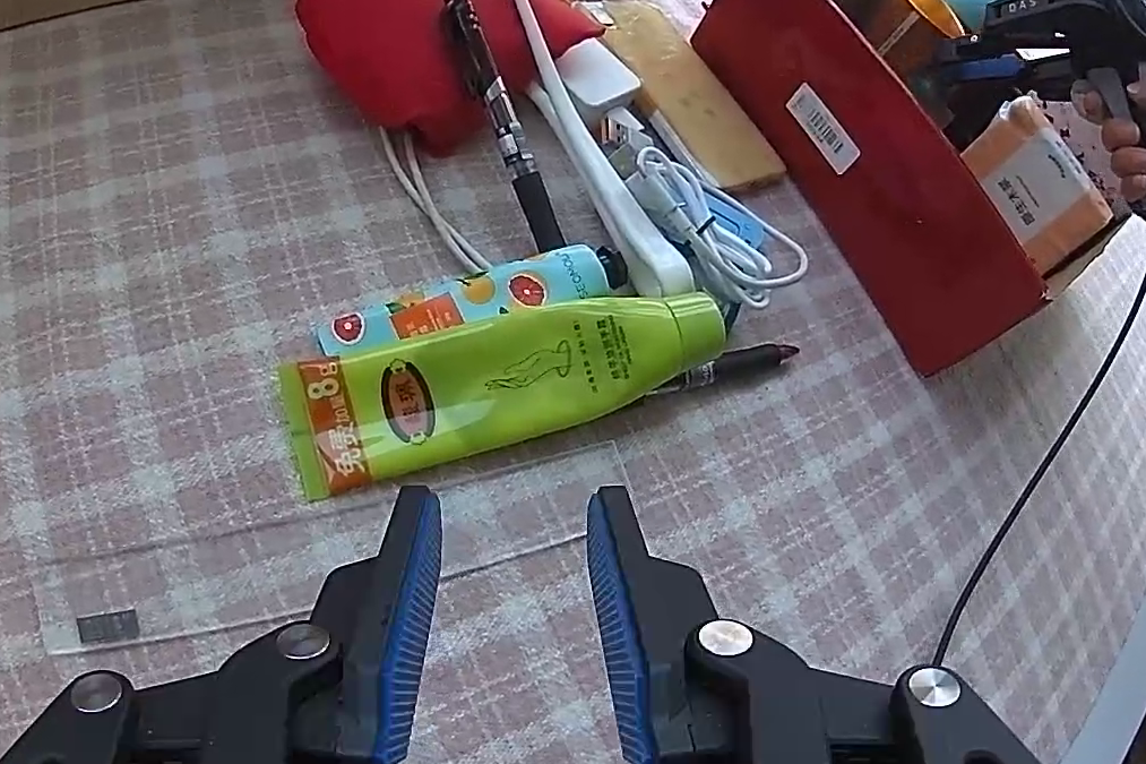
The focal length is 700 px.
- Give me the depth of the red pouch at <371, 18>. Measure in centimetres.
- 26.9 cm
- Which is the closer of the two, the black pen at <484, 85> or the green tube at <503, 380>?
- the green tube
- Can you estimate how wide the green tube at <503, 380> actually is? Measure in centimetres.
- 4.1 cm
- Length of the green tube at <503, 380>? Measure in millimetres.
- 153 mm
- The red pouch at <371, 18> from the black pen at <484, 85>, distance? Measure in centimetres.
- 5.9 cm
